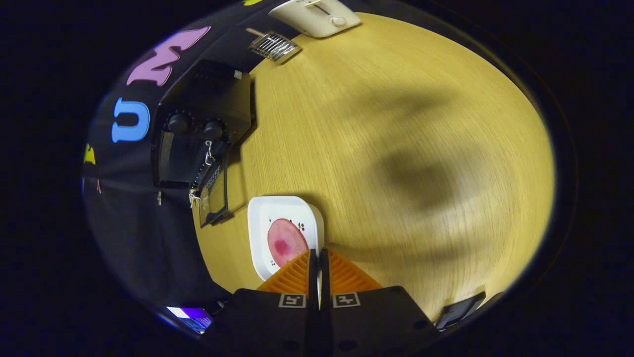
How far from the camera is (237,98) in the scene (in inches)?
9.24

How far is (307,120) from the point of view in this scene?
0.194 meters

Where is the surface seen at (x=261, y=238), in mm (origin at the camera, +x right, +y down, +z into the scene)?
(-95, 96, 232)

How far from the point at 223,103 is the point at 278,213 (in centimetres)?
22.9

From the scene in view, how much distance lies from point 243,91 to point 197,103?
0.128 m

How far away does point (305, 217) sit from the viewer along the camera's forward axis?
7.03 inches

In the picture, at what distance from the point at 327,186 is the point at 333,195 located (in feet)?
0.045

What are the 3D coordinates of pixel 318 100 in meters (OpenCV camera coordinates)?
(-0.003, -0.124, 0.184)

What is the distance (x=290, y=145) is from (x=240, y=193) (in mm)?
160

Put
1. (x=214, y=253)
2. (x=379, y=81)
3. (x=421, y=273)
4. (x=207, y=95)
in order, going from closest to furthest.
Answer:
(x=421, y=273)
(x=379, y=81)
(x=207, y=95)
(x=214, y=253)

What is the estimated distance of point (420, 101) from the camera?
116 millimetres

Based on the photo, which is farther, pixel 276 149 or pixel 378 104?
pixel 276 149

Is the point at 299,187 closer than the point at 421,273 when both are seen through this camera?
No

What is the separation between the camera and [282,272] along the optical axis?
0.101 metres

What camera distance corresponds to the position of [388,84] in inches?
5.20

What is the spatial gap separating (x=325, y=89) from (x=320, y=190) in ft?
0.492

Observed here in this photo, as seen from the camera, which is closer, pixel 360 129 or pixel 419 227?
pixel 419 227

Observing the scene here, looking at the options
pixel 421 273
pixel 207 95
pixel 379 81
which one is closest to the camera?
pixel 421 273

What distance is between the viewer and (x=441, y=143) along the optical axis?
0.363ft

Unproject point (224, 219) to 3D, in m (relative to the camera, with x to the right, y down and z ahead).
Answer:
(-0.242, 0.100, 0.345)

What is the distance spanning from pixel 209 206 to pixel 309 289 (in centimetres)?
33.4

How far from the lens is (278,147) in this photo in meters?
0.224

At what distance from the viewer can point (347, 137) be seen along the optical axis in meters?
0.163
